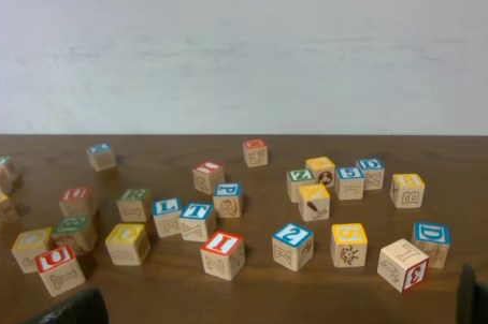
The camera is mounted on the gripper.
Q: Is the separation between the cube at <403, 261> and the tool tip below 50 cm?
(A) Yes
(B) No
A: A
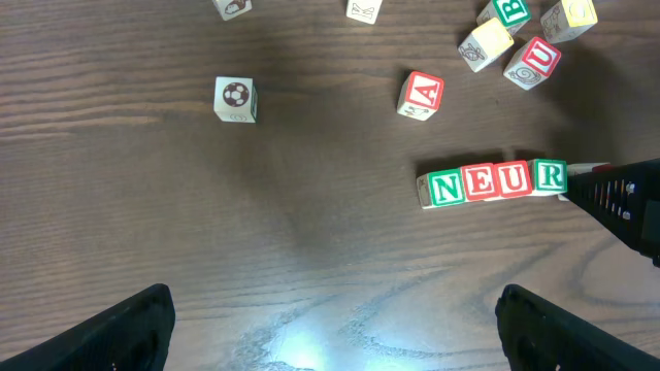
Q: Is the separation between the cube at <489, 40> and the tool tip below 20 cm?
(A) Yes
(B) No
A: B
